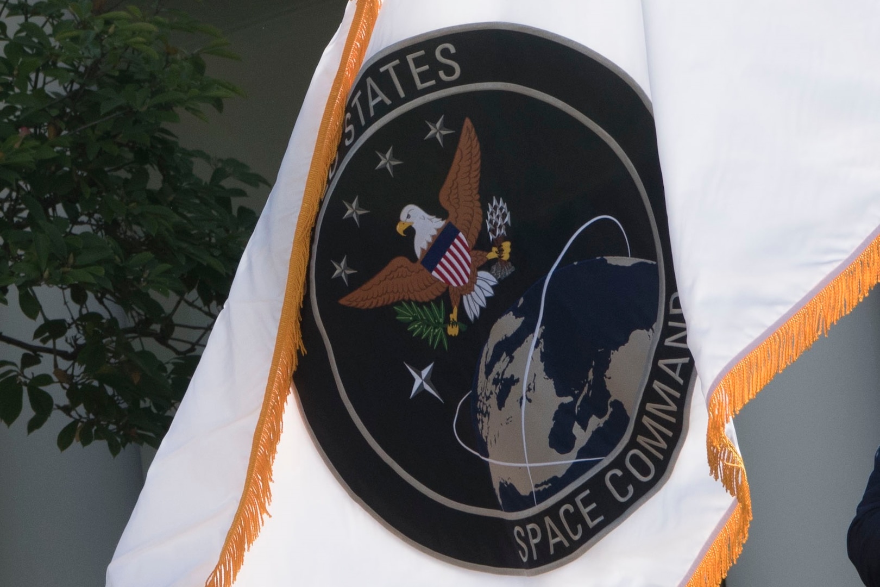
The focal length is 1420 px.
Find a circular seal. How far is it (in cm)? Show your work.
Location: (496, 301)
Edge pixels: (488, 24), (505, 569)
Size in pixels = sqrt((505 - 488)^2 + (569 - 24)^2) = 545 px
Actual size: about 71.0 cm
Distance = focal length * actual size / size in pixels = 1420 * 71.0 / 545 = 185.0 cm
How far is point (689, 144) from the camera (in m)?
1.488
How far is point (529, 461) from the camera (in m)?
1.812
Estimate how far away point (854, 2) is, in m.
1.463
